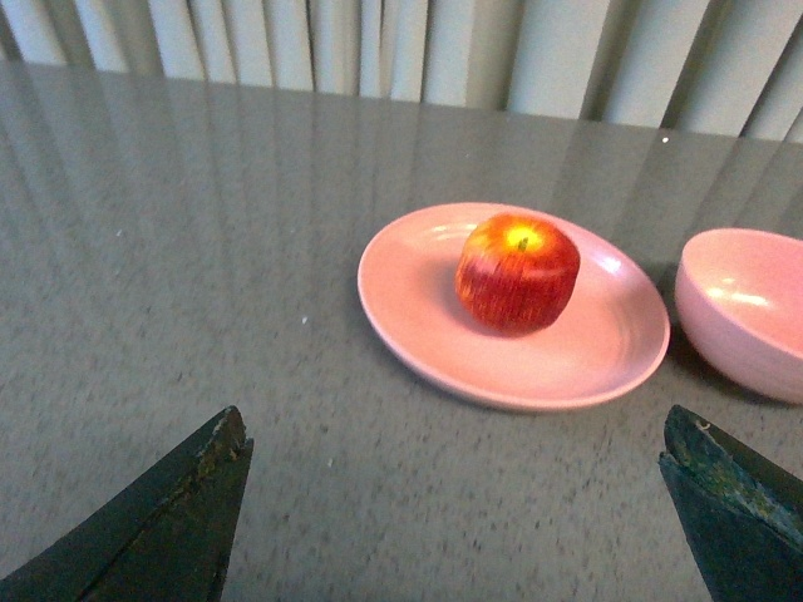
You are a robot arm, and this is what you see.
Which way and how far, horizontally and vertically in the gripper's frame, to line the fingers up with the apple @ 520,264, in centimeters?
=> To line the gripper up with the apple @ 520,264 in its own frame, it should move 5.6 centimeters right and 4.6 centimeters down.
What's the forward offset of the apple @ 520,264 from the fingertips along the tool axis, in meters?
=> 0.170 meters forward.
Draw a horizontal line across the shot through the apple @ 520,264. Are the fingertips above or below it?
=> In the shot, the fingertips are below the apple @ 520,264.
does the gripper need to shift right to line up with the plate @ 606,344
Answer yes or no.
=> yes
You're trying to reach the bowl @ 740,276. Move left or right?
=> right
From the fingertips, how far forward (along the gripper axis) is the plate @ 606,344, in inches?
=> About 7.2 inches.
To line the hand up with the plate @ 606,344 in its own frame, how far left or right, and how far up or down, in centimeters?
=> Move the gripper 12.1 centimeters right and 10.8 centimeters down.
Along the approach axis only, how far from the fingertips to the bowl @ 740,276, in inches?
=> Around 9.2 inches forward.
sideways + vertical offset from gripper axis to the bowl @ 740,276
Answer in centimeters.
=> To line the gripper up with the bowl @ 740,276 in its own frame, it should move 23.0 centimeters right and 8.5 centimeters down.
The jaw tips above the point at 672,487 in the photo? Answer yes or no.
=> Yes.
